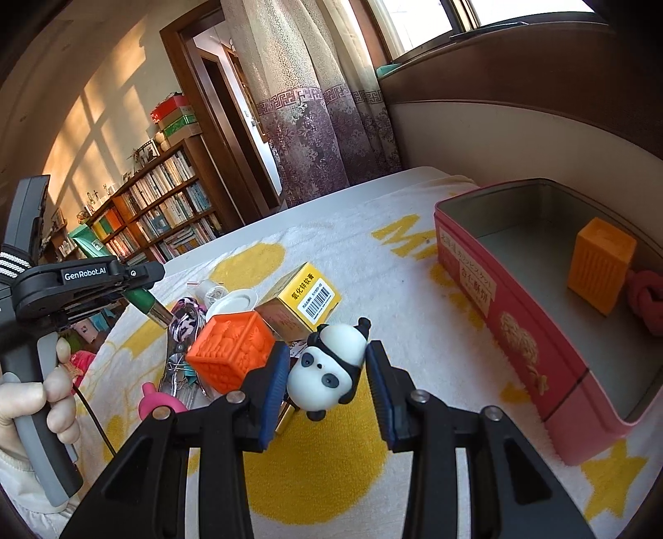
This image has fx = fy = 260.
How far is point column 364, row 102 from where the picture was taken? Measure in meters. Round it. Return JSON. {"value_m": 0.72}
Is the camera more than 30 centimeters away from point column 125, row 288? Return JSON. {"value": false}
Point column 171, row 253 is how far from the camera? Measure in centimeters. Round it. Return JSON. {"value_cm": 173}
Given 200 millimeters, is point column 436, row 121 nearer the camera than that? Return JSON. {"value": false}
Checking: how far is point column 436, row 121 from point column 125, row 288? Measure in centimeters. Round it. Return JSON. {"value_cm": 65}
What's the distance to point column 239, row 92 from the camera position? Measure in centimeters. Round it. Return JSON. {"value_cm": 226}
